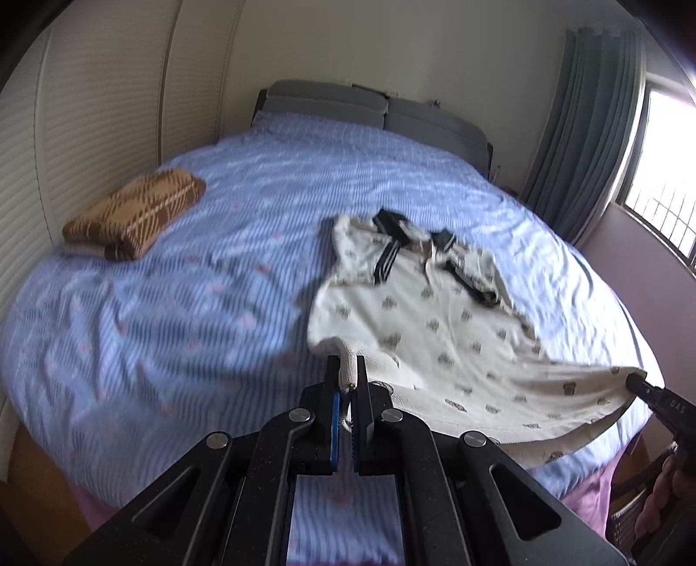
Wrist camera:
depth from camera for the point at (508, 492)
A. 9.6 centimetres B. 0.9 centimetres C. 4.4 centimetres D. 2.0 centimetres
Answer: C
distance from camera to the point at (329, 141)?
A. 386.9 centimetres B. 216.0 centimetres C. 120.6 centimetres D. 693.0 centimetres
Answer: C
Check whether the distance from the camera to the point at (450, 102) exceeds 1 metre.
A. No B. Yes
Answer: B
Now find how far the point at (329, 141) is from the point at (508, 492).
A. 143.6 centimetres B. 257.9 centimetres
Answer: A
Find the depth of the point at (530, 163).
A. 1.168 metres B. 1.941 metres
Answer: B
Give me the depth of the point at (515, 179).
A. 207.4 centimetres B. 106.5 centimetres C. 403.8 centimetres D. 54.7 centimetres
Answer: A
